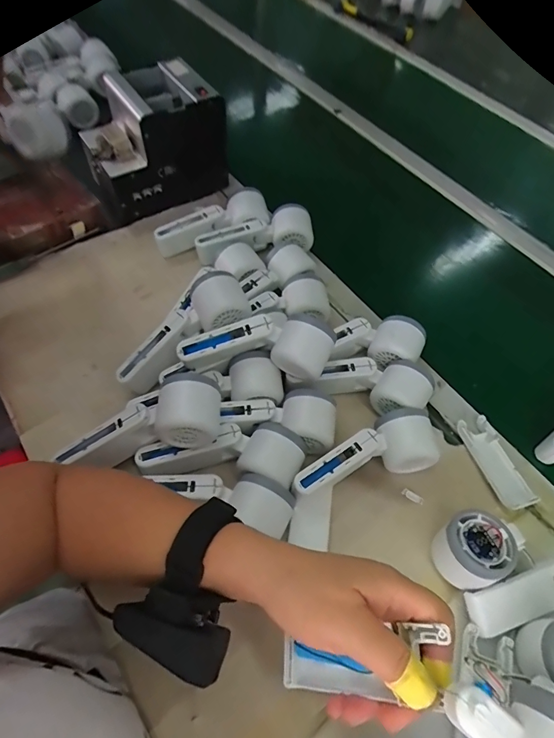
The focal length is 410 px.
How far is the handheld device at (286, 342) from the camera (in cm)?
44.6
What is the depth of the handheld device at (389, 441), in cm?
43.4
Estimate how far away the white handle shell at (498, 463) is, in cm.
46.1
